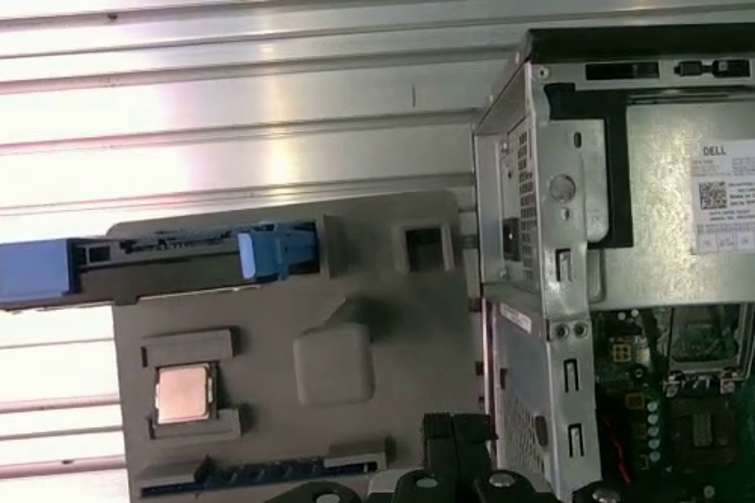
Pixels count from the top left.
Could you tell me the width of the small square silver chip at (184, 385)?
Probably around 3.4 centimeters.
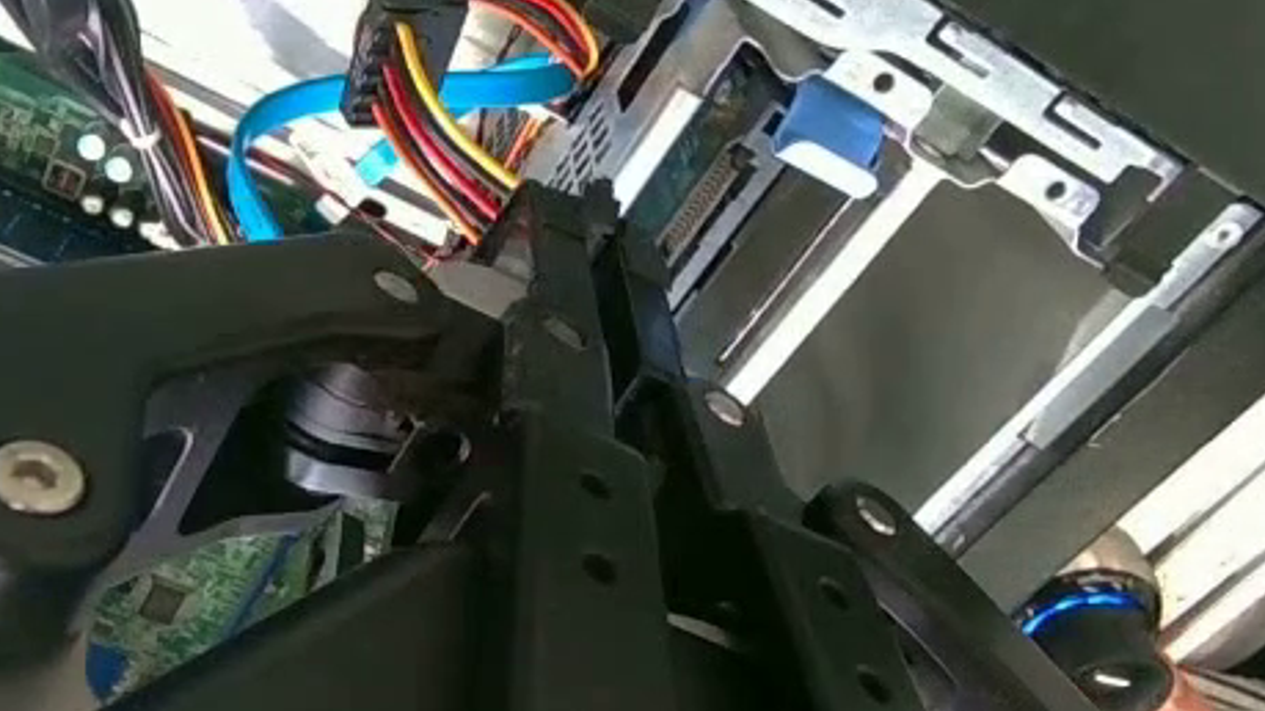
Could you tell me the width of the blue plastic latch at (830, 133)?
Probably around 1.5 centimeters.
